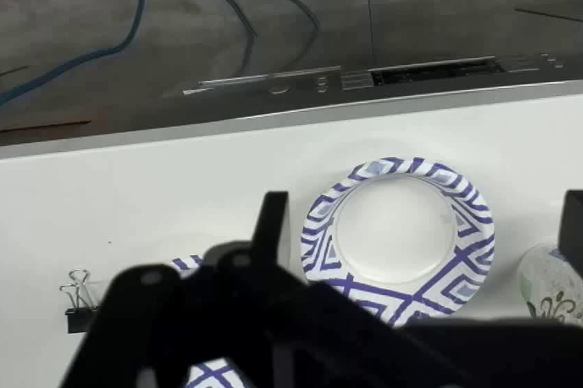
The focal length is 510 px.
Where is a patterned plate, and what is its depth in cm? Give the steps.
Pixel: (438, 293)
Opposite edges: (324, 193), (483, 281)
Apparent span = sqrt((483 - 324)**2 + (281 - 193)**2) = 182 px
True span ~ 14.7 cm
Depth = focal length * true span / apparent span = 510 * 14.7 / 182 = 41.2 cm
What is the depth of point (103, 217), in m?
0.420
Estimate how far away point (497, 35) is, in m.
1.206
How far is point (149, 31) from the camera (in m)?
1.215
